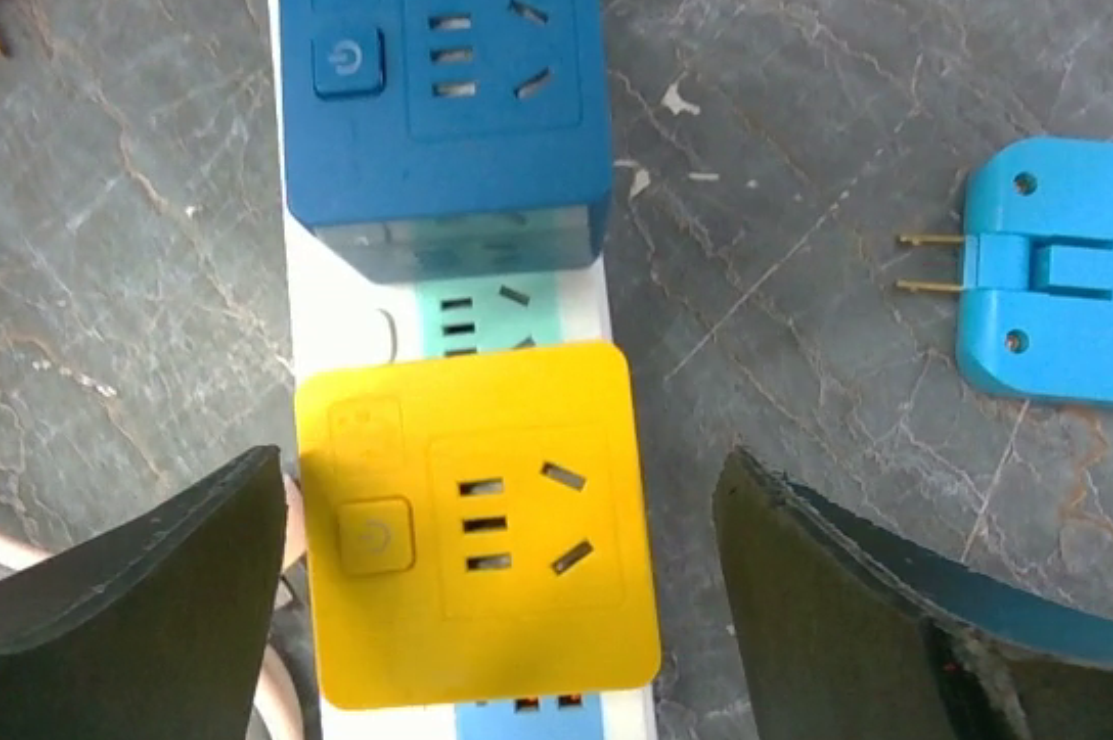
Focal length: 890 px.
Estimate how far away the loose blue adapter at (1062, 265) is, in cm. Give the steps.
True span ≈ 6.5 cm
Edge pixels: (1053, 399), (1072, 140)
Span in the image = √((1072 - 1053)² + (399 - 140)²) = 260 px
Distance from the camera = focal length · true span / span in the image = 890 · 6.5 / 260 = 22.2 cm
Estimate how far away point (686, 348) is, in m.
0.24
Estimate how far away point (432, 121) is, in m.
0.16
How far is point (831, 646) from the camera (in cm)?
9.6
